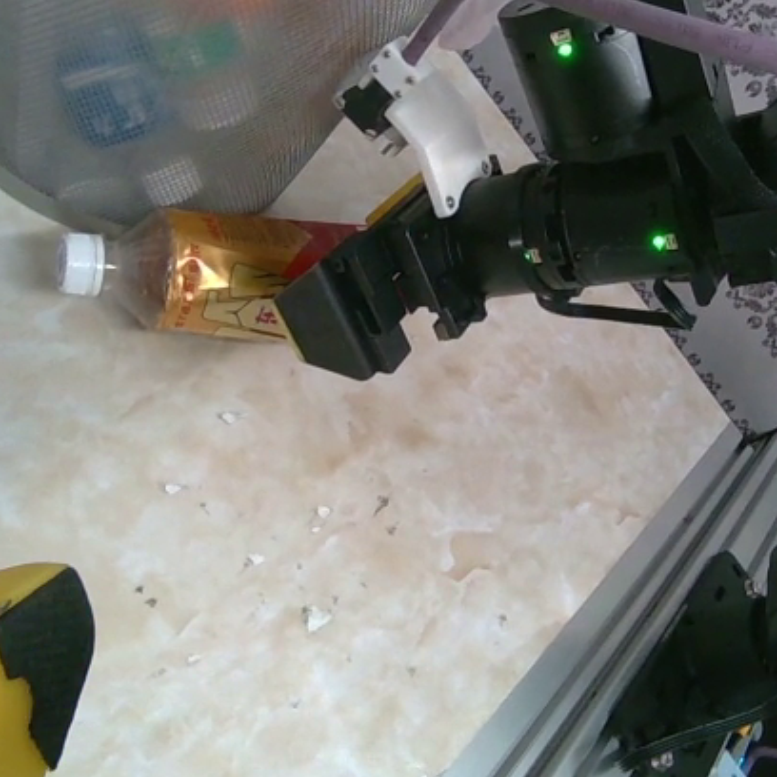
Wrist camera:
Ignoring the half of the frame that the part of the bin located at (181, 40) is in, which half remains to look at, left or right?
Right.

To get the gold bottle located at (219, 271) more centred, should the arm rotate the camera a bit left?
Yes.

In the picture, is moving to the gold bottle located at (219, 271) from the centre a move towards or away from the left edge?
Towards.

